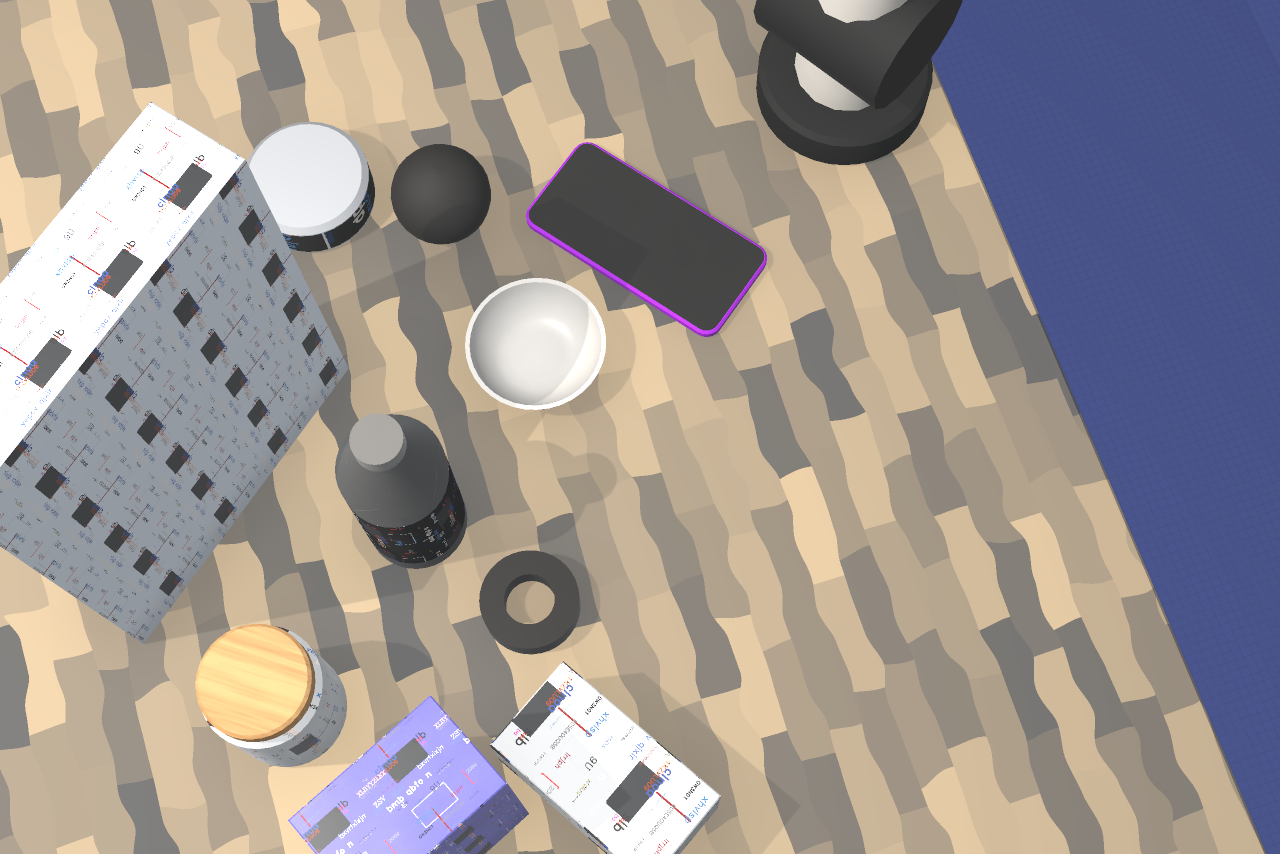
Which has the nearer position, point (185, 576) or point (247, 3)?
point (185, 576)

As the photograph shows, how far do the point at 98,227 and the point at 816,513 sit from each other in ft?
1.605

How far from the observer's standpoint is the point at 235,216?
2.900 feet

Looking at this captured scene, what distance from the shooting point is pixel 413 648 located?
1087 millimetres

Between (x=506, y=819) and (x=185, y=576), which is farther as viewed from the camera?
(x=185, y=576)

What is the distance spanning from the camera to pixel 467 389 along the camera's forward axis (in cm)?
114.2

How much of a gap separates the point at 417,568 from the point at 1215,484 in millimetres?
1075

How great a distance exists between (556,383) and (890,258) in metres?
0.243

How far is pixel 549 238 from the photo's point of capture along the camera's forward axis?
3.836 feet

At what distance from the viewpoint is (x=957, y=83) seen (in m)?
2.014

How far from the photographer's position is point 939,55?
2.026m

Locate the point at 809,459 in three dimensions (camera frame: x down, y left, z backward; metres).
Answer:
(0.021, -0.111, -1.124)

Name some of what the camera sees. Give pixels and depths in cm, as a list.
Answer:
- box (413, 795): 90.0 cm
- bottle (401, 490): 97.7 cm

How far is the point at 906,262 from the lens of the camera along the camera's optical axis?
3.829 feet

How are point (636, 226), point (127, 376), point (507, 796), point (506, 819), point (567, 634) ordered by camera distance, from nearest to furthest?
point (127, 376)
point (507, 796)
point (506, 819)
point (567, 634)
point (636, 226)

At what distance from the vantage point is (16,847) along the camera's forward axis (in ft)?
3.449

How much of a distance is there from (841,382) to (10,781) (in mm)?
585

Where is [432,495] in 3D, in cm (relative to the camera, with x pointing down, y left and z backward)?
(4.0, 12.0, -99.3)
